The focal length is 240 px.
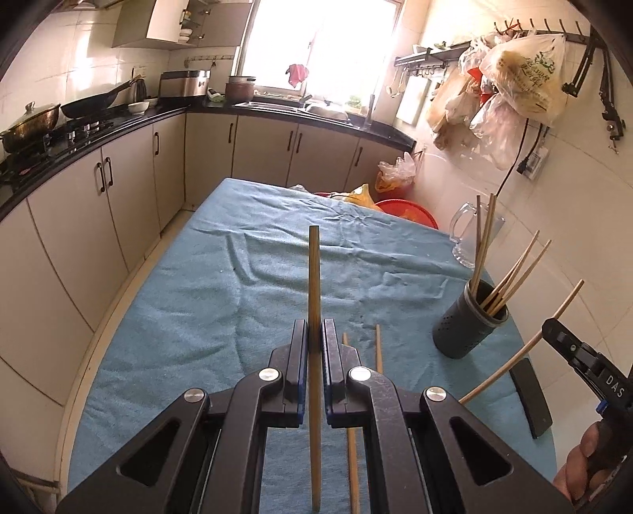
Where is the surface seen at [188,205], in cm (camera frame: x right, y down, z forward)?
(-93.0, -42.9, 158.7)

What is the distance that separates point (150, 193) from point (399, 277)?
51.16 inches

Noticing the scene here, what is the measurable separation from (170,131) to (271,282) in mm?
1302

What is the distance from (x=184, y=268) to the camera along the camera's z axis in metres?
0.310

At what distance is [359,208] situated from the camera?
1.889 feet

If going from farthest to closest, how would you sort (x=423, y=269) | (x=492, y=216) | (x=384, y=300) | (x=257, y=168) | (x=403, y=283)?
(x=257, y=168)
(x=423, y=269)
(x=403, y=283)
(x=384, y=300)
(x=492, y=216)

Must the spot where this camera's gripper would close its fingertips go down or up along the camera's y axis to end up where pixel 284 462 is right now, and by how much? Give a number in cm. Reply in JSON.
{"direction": "down", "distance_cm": 14.9}

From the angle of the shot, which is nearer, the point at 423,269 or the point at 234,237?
the point at 234,237

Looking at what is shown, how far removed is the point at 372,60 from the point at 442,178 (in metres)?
1.262

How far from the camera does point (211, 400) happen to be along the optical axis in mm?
65

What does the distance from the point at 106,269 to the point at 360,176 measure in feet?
4.908

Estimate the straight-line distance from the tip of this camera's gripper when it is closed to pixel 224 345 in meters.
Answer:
0.164

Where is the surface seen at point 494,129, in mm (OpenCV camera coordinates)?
(568, -426, 523)

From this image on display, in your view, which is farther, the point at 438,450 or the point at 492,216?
the point at 492,216

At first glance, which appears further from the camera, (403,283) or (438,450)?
(403,283)

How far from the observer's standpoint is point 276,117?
1.213m

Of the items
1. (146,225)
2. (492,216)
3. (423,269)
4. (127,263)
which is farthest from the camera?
(146,225)

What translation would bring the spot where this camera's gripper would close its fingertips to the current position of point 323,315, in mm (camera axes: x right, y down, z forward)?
(11, 34, 184)

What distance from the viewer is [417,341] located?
12.58 inches

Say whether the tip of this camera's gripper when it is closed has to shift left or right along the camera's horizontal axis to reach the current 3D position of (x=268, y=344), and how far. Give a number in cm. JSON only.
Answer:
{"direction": "left", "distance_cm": 5.3}

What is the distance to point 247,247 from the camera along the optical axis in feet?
1.239

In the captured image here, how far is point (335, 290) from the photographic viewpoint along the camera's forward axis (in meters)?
0.357

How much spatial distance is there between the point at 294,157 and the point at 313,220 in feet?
3.450

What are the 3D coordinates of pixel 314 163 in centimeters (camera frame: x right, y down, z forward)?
(-0.3, -61.3, 139.7)

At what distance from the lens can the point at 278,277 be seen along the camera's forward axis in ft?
1.135

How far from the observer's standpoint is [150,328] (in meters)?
0.228

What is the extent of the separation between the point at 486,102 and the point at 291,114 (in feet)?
3.428
